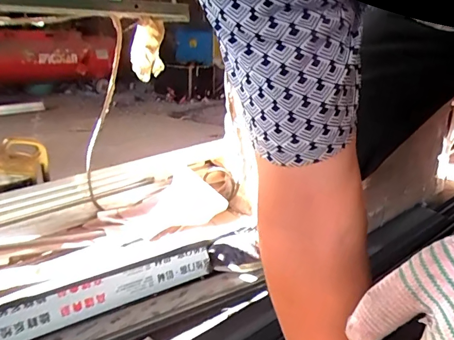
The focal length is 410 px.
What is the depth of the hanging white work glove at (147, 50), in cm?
124.3
